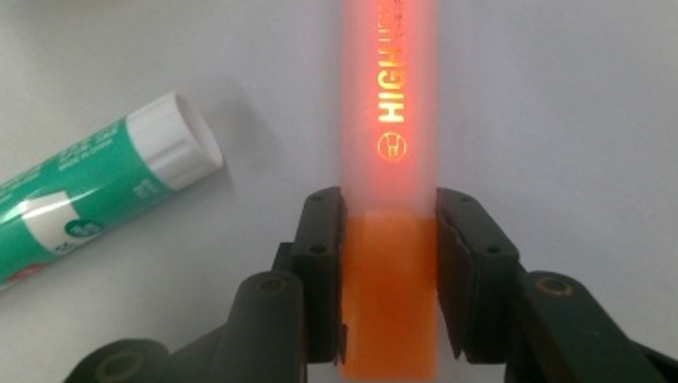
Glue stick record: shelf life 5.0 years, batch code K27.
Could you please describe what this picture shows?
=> A black gripper holds a glowing red and orange object printed with the letters "HIGH" over a pale surface, with a green and white glue stick lying to the left.
How far is it from pixel (x=238, y=37) over to the highlighter located at (x=389, y=111)?
=> 76 millimetres
Can you tell how far the glue stick located at (x=60, y=206) is from the camera?
=> 107 millimetres
Measure the straight-line distance from pixel (x=251, y=56) to the glue stick located at (x=60, y=206).
=> 70 millimetres
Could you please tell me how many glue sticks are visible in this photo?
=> There is one glue stick visible.
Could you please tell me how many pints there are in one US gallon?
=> Eight pints
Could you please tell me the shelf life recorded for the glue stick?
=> The recorded shelf life of the glue stick is 5.0 years.
How far back from the lens is the highlighter located at (x=389, y=111)?
=> 81 millimetres
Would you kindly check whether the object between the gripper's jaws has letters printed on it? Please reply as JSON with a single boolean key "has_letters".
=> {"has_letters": true}
